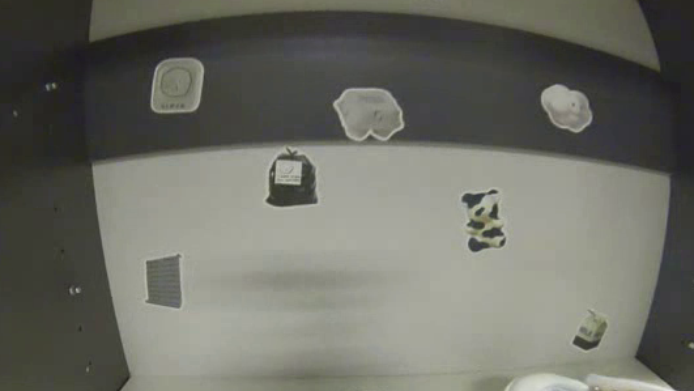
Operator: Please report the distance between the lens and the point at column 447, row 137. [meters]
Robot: 0.290 m
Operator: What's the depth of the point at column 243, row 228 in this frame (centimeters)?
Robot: 28.5 cm
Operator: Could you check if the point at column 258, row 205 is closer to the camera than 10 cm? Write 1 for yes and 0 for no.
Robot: 0
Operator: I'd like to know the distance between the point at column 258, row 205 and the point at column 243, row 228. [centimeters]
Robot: 2.1 cm
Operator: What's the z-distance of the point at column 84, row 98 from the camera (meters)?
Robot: 0.256 m
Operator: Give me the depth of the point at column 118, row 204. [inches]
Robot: 10.7 in
